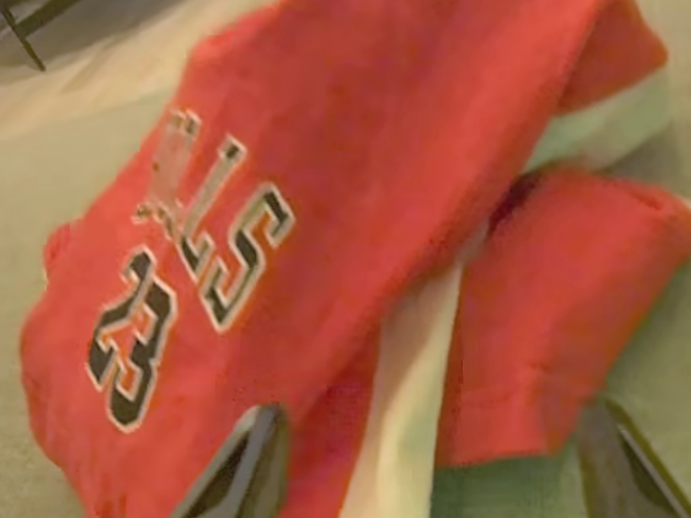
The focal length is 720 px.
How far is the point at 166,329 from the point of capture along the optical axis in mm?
161

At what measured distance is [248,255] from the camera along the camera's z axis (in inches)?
6.03

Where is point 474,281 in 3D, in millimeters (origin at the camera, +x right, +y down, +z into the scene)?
(30, 5, 163)

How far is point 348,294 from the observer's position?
0.488ft

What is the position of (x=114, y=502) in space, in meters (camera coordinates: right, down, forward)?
(-0.048, 0.051, 0.154)

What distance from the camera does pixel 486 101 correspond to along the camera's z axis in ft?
0.497

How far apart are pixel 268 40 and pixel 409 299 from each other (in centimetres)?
6.4

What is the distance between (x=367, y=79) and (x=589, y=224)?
0.060m

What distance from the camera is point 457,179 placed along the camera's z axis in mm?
147

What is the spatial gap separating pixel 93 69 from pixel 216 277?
5.909 ft

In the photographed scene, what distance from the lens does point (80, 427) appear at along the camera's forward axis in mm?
171

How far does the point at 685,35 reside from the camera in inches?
10.29

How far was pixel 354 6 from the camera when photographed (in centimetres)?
16.0

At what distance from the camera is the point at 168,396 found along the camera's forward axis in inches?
6.05

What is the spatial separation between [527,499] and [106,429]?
0.303 feet

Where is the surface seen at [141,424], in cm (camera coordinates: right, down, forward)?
(-4.2, 3.5, 15.6)

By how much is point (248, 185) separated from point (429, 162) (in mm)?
39

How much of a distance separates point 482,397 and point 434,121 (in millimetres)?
59
